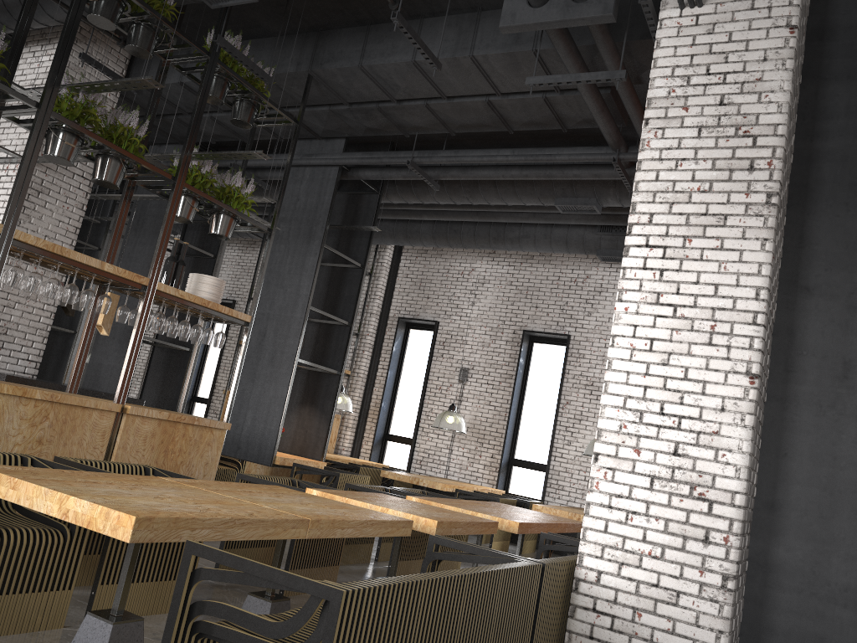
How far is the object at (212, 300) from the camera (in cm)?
676.4
